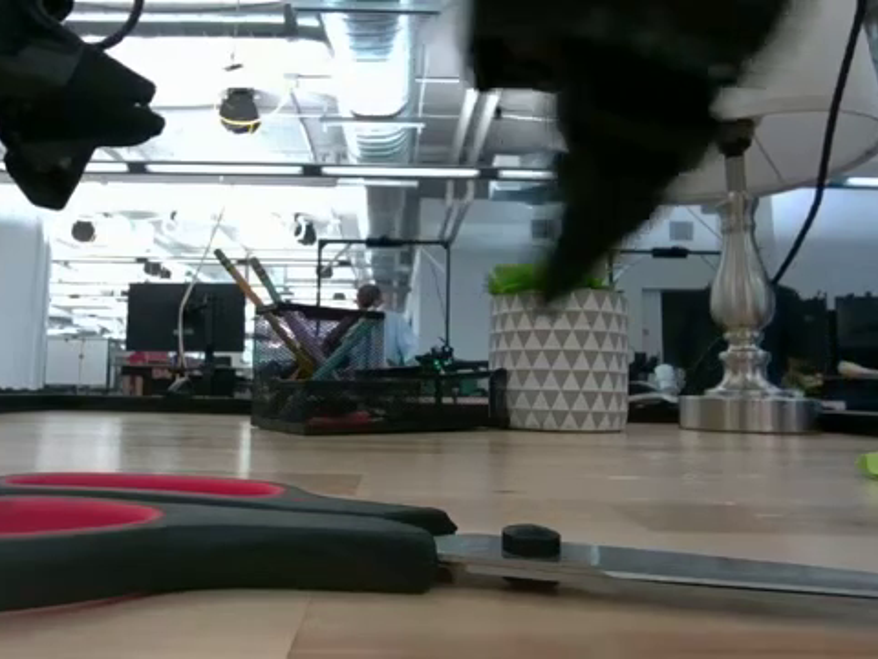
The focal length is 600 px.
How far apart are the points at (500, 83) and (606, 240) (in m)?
0.105
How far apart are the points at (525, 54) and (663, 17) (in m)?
0.088
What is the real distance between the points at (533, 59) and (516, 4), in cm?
2.9
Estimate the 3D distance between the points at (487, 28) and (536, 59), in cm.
3.2
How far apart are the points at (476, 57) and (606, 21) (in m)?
0.060
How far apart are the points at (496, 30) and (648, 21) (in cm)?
5.7
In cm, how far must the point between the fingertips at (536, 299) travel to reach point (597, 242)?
3.4
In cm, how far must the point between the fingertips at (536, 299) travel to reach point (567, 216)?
3.6
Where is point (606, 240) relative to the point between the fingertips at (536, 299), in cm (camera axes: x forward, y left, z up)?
-2.2, -2.0, 2.0
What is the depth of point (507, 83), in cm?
27.9
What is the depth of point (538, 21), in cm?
23.2
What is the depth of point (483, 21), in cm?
23.6
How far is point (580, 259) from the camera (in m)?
0.224
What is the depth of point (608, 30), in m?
0.220
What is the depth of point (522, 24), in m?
0.234
